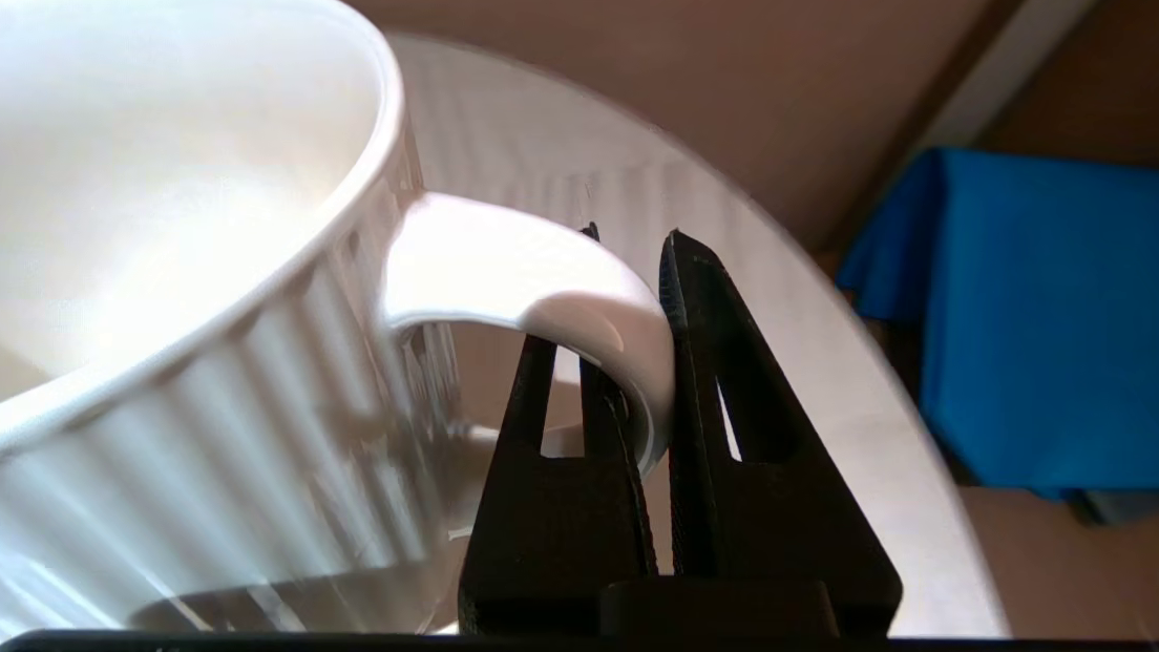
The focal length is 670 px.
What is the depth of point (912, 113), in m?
0.557
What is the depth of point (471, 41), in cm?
42.1
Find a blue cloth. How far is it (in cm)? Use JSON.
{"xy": [1086, 315], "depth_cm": 48.3}
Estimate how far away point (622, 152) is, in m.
0.323
